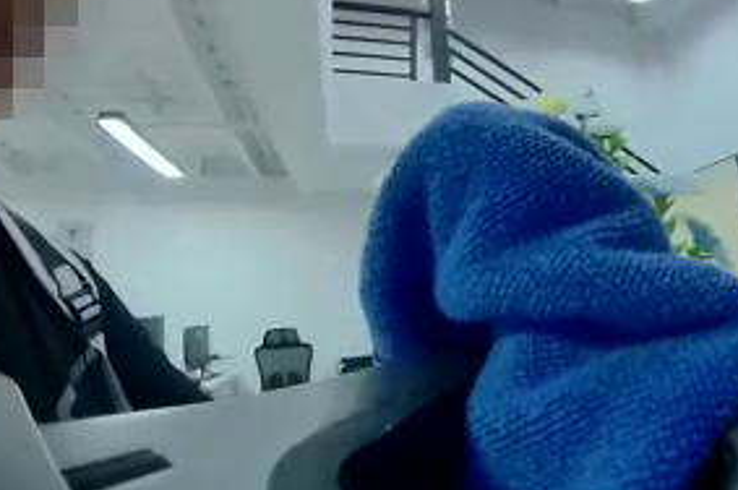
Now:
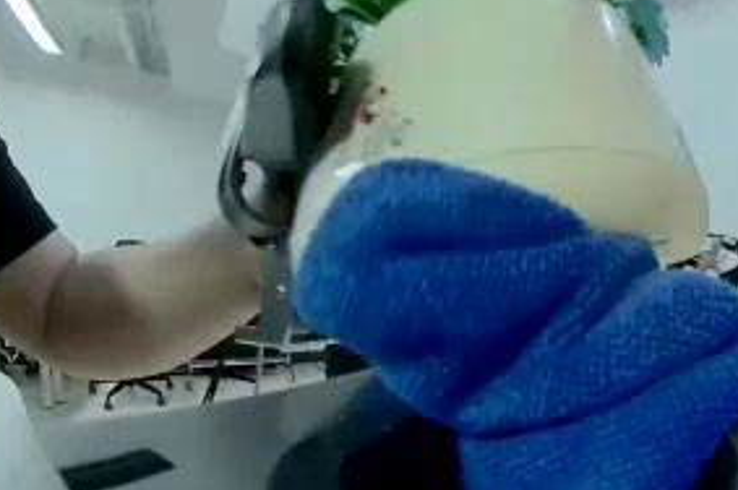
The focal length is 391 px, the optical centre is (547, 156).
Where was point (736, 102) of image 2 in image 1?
out of view
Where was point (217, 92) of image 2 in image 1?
[339, 183]
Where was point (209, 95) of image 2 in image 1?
[332, 186]
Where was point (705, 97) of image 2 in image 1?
out of view
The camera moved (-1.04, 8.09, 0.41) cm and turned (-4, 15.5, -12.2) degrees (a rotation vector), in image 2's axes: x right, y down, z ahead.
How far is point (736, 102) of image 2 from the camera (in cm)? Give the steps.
In image 1: out of view, so can't triangulate
Depth: about 506.5 cm
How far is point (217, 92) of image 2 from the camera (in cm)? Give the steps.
In image 1: (339, 183)
Lens distortion: too large to triangulate
Depth: about 291.3 cm
